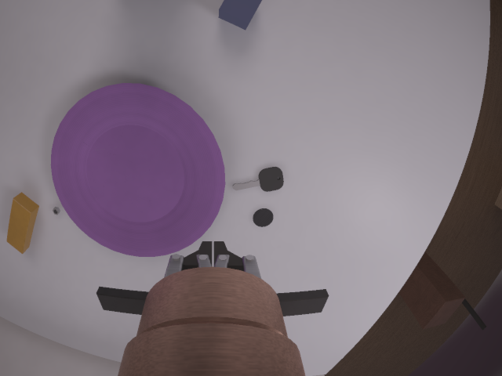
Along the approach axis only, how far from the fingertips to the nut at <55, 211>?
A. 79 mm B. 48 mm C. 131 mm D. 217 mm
C
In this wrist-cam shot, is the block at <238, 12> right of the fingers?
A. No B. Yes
B
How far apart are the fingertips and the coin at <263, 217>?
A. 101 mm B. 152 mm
B
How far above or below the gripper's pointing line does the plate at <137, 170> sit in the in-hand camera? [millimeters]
up: 8 mm
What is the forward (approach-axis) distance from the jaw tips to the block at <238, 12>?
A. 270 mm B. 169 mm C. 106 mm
C
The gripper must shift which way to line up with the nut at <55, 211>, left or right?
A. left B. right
A
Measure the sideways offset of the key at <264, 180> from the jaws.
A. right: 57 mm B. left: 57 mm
A
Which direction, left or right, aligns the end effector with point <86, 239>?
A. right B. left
B
